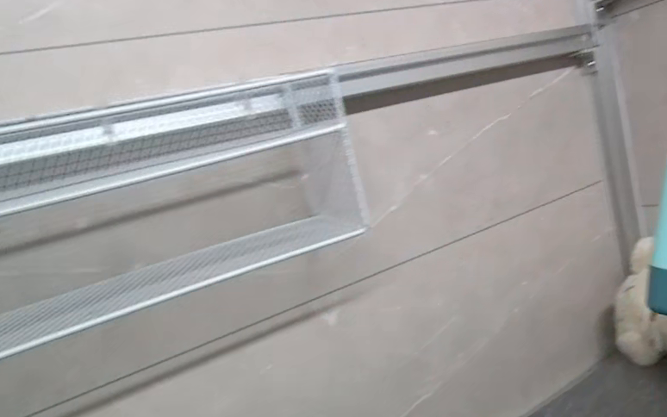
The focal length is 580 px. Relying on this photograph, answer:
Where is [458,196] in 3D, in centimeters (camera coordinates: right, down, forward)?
(15.1, -1.4, 68.7)

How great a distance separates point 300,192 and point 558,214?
350 mm

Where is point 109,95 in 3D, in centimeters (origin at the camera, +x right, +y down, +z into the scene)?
(-16.8, -8.4, 56.2)

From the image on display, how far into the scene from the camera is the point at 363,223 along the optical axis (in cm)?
51.9

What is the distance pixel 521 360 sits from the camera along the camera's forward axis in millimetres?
715

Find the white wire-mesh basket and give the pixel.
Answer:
(7, 164)

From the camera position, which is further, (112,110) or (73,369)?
(73,369)

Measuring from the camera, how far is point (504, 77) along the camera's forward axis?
0.710 metres

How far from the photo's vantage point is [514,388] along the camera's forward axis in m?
0.710

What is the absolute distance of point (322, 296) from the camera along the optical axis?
24.72 inches

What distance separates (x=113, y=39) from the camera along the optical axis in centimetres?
56.4

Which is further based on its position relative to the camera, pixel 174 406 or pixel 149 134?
pixel 174 406

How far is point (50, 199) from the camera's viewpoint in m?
0.479

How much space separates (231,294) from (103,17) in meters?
0.237

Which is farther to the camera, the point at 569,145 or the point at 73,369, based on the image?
the point at 569,145

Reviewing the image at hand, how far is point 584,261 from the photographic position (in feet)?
2.491

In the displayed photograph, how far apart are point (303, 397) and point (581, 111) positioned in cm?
50.2

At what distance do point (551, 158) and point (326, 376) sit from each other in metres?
0.390
